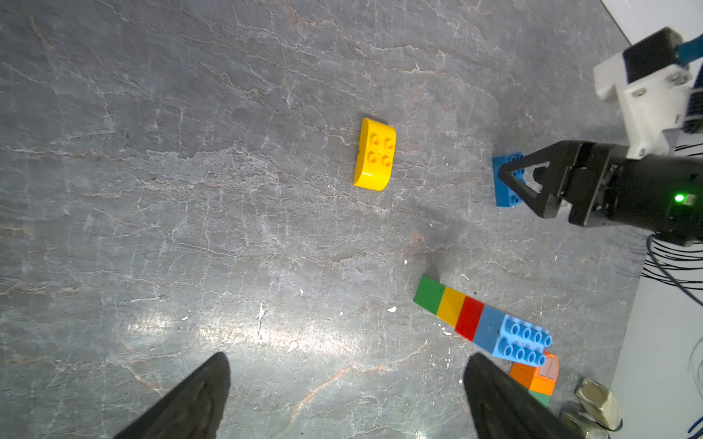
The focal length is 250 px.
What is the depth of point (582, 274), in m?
0.45
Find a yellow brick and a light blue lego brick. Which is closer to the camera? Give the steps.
Yellow brick: at (452, 299), depth ≈ 24.9 cm
Light blue lego brick: at (516, 340), depth ≈ 19.5 cm
Compare the depths: 19.5 < 24.9
Closer: light blue lego brick
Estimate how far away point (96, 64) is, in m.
0.17
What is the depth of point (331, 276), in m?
0.25
